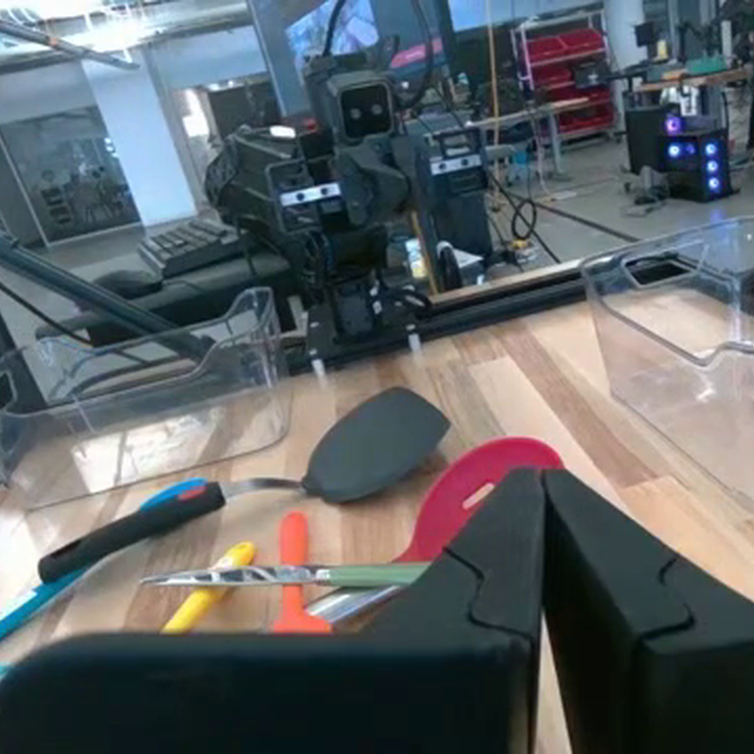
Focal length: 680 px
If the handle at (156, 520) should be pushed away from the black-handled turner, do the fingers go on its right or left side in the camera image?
Right
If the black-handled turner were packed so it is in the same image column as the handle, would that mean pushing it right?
No
